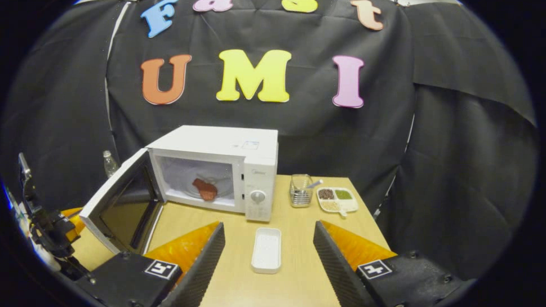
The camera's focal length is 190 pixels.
- lens-to-point at x=385, y=184 distance: 101.4 cm
- deeper of the point at x=264, y=94 and the point at x=285, y=242: the point at x=264, y=94
- true distance the point at x=187, y=230 to the point at x=148, y=230: 13.0 cm
- camera distance the point at x=313, y=110 minus the point at x=148, y=230: 44.0 cm
